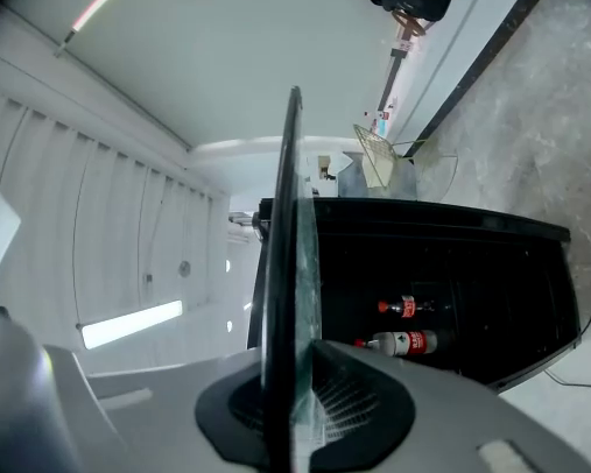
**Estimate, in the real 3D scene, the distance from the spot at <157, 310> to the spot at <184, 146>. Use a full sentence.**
Going straight from the spot at <157, 310> to the spot at <184, 146> covers 188.1 centimetres.

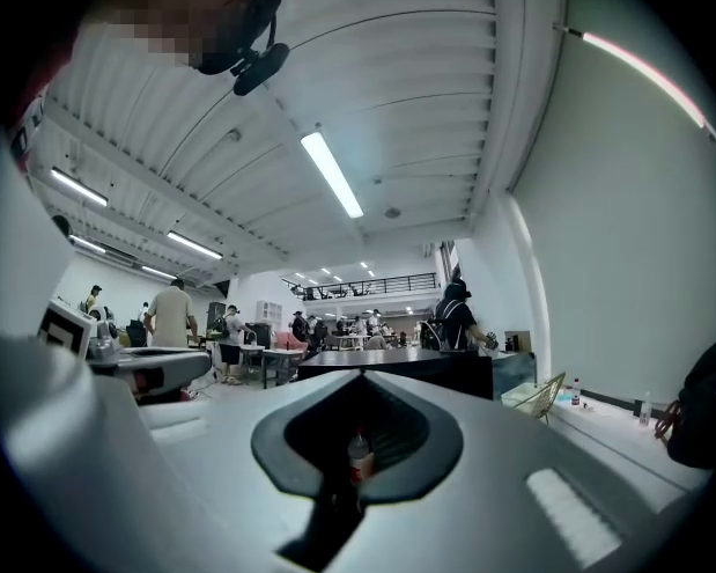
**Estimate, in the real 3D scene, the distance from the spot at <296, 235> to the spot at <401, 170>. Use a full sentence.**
Going straight from the spot at <296, 235> to the spot at <401, 170> covers 219.7 centimetres.

